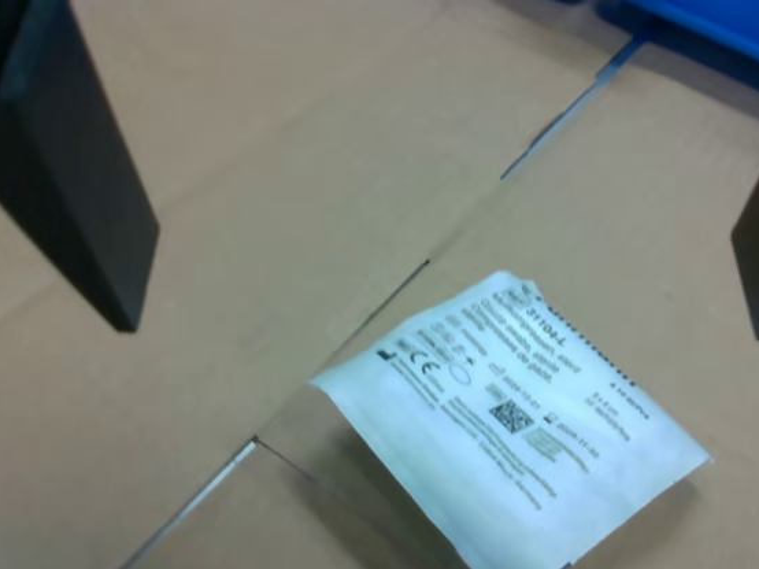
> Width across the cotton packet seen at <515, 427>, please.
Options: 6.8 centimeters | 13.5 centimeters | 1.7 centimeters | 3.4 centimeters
6.8 centimeters
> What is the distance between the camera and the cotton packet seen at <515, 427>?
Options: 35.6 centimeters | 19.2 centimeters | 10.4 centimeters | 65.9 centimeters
19.2 centimeters
